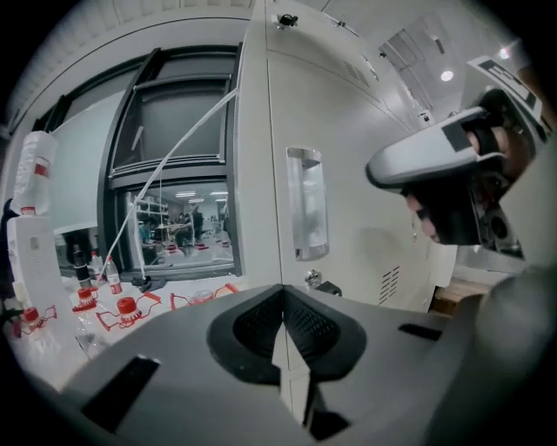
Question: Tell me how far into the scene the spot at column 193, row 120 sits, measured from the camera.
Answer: 72.3 cm

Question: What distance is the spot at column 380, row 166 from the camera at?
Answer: 6.7 cm

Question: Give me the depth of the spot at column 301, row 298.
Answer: 8.5 cm

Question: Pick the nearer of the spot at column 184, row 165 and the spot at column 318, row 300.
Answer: The spot at column 318, row 300

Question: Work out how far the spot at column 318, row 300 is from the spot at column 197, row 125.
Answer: 68.5 cm

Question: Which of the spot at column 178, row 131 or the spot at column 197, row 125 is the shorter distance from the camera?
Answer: The spot at column 197, row 125

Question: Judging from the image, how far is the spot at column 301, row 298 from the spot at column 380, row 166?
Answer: 10.3 cm

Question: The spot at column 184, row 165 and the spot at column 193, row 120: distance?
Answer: 42.9 cm

